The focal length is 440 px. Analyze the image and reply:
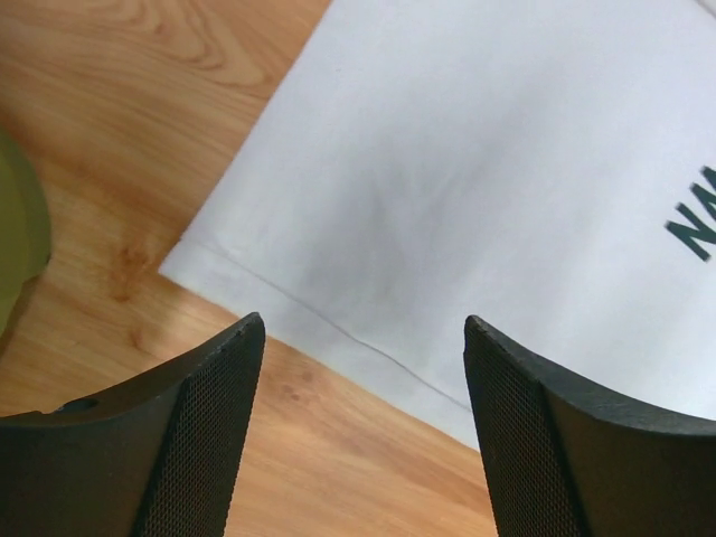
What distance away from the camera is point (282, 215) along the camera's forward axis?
0.623 ft

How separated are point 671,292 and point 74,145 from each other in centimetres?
27.8

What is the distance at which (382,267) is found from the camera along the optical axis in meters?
0.197

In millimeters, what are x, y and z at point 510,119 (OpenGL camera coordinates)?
(64, 68, -192)

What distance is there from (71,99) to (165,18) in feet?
0.166

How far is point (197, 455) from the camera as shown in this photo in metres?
0.094

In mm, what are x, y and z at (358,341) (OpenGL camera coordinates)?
(-3, -32, -201)

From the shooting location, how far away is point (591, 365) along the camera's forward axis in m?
0.212

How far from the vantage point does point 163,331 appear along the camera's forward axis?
0.632ft

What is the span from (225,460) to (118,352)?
0.361 ft

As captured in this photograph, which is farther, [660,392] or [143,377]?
[660,392]

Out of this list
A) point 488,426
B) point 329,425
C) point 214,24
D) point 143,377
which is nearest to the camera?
point 143,377

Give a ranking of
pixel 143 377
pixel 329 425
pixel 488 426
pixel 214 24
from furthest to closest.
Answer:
pixel 329 425 → pixel 214 24 → pixel 488 426 → pixel 143 377

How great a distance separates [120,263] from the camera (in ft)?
0.614

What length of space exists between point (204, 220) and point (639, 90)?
0.203 meters

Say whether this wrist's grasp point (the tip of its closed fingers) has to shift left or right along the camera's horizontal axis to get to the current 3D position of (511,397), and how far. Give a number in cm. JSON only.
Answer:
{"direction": "right", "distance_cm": 3.5}

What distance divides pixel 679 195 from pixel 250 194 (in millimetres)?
198

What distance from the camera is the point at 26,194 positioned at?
0.163 meters

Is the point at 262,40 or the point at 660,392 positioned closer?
the point at 262,40

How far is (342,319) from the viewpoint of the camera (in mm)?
199

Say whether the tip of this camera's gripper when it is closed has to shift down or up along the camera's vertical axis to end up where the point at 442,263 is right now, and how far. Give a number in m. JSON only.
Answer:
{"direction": "up", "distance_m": 0.024}

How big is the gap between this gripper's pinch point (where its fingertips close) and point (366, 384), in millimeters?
63

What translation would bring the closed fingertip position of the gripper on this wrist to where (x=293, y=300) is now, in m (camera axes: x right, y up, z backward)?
(-0.031, 0.008, -0.047)

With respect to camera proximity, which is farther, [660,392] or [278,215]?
[660,392]

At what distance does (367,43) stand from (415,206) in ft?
0.235

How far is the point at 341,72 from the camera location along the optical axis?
184 mm

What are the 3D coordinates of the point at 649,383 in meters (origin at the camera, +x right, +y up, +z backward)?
(0.142, -0.056, -0.216)
